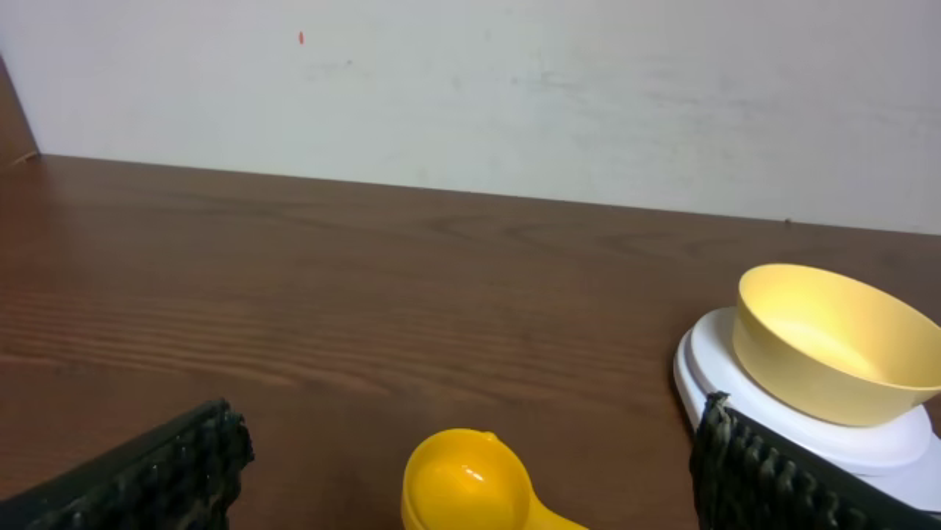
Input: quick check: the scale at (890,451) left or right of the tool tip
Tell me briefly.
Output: Right.
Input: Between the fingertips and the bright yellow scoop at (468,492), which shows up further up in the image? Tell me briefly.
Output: The fingertips are further up in the image.
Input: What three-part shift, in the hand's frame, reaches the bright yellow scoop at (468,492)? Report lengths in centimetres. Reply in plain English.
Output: 0.3 cm to the left, 14.4 cm down and 10.1 cm forward from the fingertips.
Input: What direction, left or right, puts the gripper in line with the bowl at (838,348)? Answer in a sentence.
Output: Pretty sure it's right.
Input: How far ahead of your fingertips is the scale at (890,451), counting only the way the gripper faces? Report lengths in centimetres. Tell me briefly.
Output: Something like 12.4 cm.
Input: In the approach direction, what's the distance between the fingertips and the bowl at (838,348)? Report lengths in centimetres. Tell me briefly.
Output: The bowl at (838,348): 19.7 cm.
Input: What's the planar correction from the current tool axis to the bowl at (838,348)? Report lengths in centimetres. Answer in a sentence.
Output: The alignment correction needed for the bowl at (838,348) in the tool frame is 25.1 cm to the right and 12.2 cm down.
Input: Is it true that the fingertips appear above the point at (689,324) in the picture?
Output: No.
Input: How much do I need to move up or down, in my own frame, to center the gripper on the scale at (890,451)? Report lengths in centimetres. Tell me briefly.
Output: Looks like 14.0 cm down.
